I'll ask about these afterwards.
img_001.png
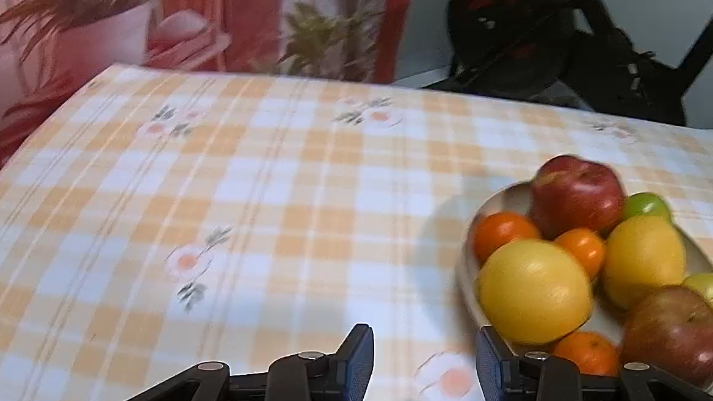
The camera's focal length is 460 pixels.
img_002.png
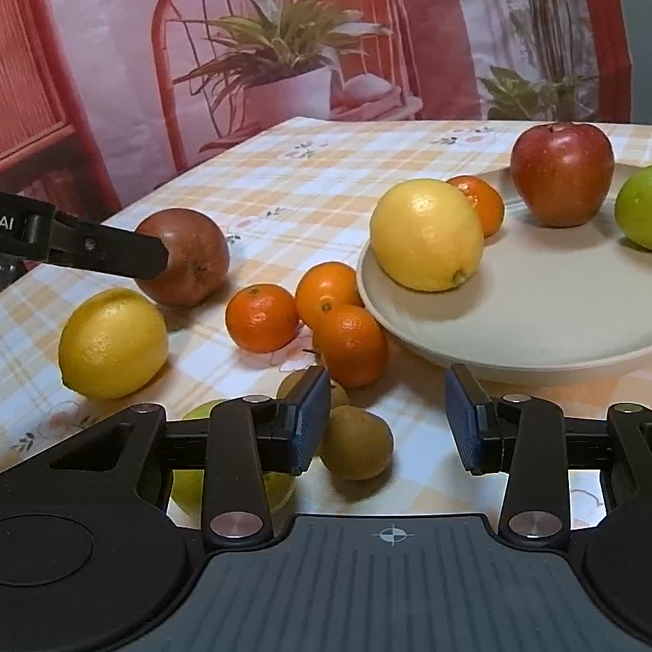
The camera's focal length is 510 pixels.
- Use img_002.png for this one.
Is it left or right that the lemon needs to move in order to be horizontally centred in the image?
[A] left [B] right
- [A]
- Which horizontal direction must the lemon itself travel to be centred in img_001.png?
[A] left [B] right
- [A]
